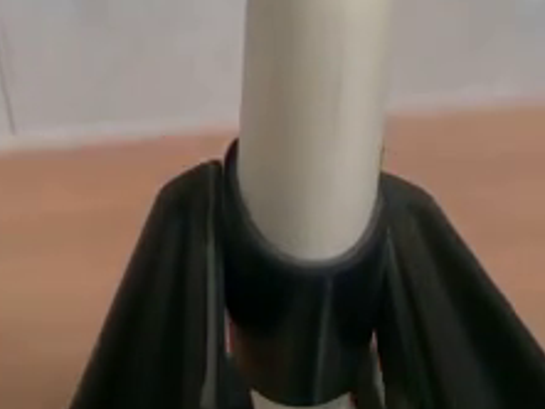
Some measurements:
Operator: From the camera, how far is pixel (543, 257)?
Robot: Seen from the camera, pixel (543, 257) lies at a depth of 0.606 meters.
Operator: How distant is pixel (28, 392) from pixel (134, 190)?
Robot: Pixel (134, 190) and pixel (28, 392) sit about 0.212 meters from each other.
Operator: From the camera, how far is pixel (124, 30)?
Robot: The camera is separated from pixel (124, 30) by 0.652 meters.
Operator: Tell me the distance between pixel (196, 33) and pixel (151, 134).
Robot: Taking depth into account, pixel (196, 33) and pixel (151, 134) are 0.094 meters apart.
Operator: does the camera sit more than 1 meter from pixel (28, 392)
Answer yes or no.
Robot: no
